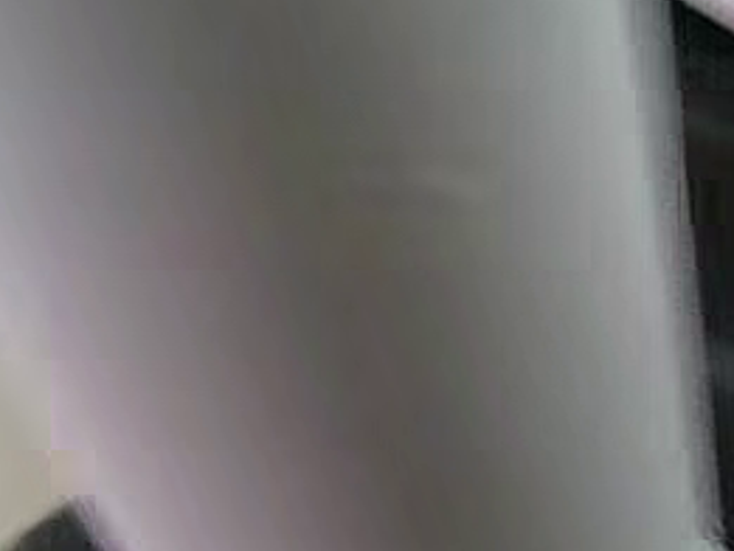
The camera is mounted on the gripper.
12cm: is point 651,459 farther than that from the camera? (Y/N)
N.
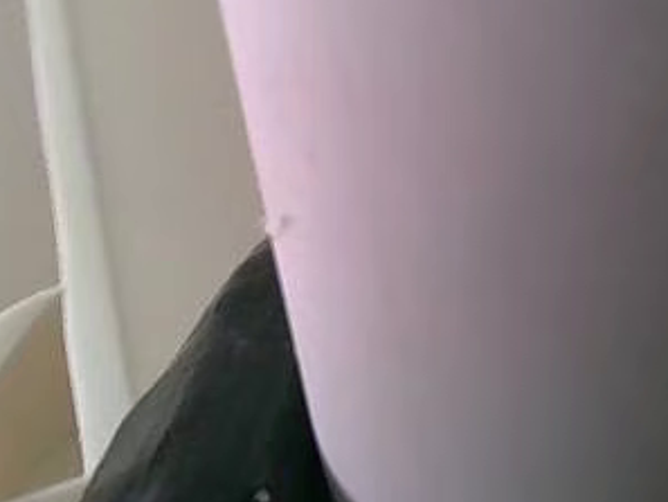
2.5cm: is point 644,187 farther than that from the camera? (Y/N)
Y.
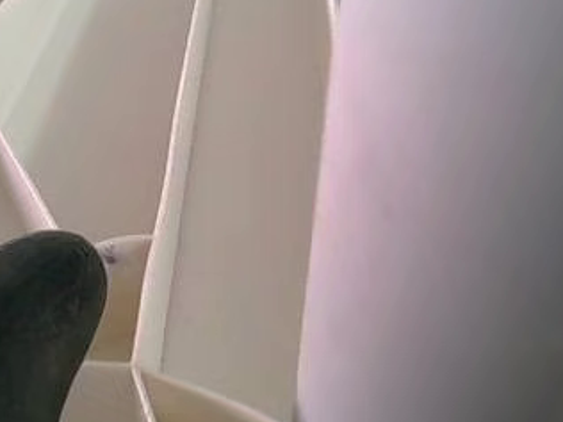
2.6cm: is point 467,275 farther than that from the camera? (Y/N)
Y.
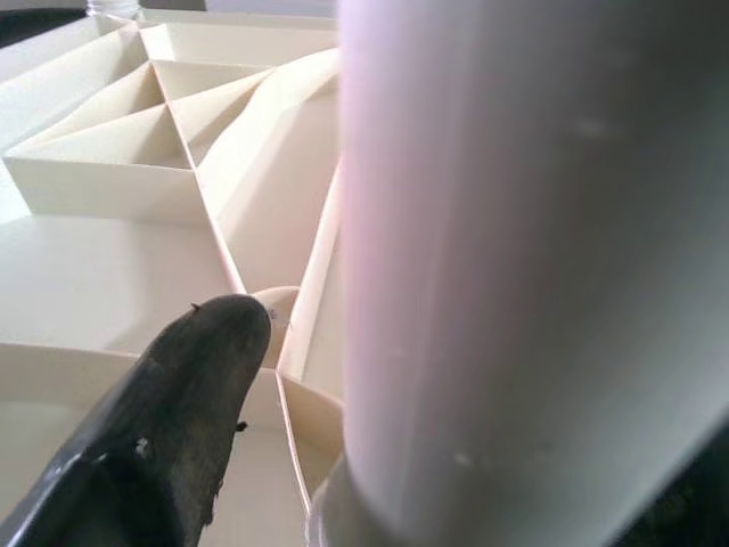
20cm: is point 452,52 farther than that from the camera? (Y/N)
N.
